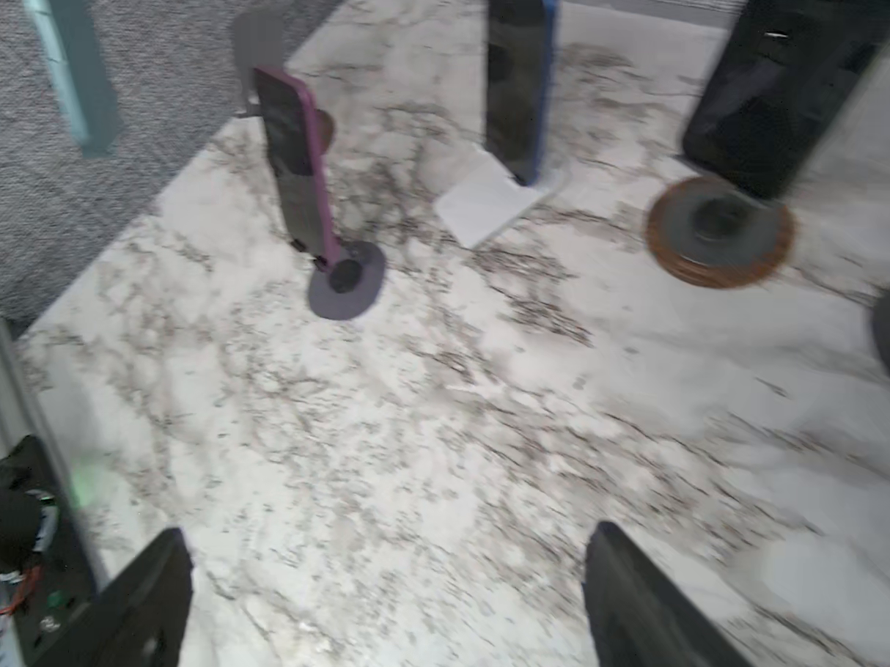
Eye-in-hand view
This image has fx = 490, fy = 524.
Query: how far to the teal phone @ (60, 20) from gripper tips in each direction
Result: Left: 13.3 cm; up: 8.4 cm; forward: 17.2 cm.
Query: How far must the end effector move forward until its tips are level with the purple phone @ (300, 158)?
Result: 29.5 cm.
Query: Sighting down the gripper, is the purple phone @ (300, 158) within 2 cm of that line? (yes/no)
Result: No.
